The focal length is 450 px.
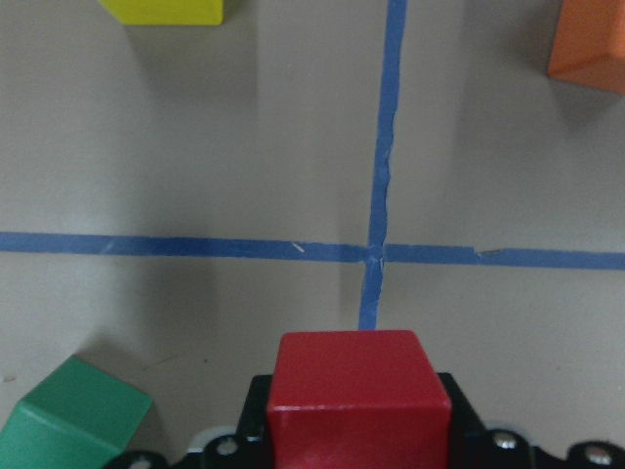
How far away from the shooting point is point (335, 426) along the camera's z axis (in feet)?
0.39

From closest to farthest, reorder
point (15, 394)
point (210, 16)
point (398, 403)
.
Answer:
1. point (398, 403)
2. point (210, 16)
3. point (15, 394)

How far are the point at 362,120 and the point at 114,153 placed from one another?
115mm

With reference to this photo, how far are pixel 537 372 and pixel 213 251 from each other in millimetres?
176

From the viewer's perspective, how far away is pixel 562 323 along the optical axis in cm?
23.0

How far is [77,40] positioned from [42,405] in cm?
16.4

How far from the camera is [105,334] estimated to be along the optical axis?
220mm

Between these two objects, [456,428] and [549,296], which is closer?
[456,428]

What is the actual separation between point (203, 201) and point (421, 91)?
0.372 feet

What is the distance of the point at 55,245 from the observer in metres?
0.21

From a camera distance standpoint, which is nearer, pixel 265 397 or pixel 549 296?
pixel 265 397

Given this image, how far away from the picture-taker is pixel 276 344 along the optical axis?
0.23 metres

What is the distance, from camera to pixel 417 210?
0.710 ft

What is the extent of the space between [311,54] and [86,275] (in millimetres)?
147

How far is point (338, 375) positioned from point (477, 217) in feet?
0.40

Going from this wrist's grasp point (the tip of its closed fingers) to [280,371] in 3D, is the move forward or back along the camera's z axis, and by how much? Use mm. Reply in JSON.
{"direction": "back", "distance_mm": 24}

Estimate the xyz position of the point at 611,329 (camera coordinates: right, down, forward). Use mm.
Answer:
(153, 50, 233)

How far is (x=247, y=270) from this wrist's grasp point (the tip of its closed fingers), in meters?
0.08

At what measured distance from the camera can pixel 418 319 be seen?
225mm

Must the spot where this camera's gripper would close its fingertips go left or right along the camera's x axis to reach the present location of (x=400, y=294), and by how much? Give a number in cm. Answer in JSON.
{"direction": "right", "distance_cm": 3.0}

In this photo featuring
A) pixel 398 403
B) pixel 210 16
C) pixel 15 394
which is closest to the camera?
pixel 398 403

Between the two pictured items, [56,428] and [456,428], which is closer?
[456,428]

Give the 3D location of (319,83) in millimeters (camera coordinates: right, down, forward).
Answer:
(1, -68, 205)

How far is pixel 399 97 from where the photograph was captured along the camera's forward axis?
20.8 cm

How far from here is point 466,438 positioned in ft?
0.38

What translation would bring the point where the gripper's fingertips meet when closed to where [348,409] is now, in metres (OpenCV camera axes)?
(-0.004, -0.012, -0.042)

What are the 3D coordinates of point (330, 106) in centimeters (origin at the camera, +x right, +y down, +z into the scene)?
(0.6, -5.9, 20.7)
